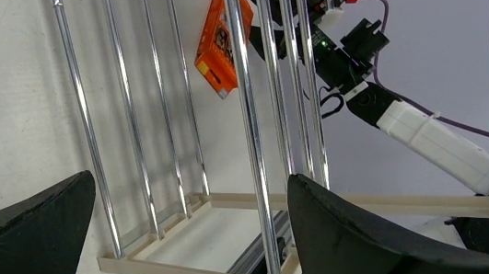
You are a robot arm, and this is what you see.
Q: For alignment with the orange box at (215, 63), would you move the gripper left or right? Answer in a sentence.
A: To reach the orange box at (215, 63), the hand has to go right.
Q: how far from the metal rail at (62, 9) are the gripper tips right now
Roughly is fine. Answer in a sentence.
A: Right now, the metal rail at (62, 9) is 25cm from the gripper tips.
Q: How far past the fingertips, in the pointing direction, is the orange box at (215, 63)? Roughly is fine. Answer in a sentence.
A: In the pointing direction, the distance still to close between the jaws and the orange box at (215, 63) is 36cm.
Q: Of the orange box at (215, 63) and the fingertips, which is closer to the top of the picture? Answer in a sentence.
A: The orange box at (215, 63) is closer to the top edge than the fingertips.
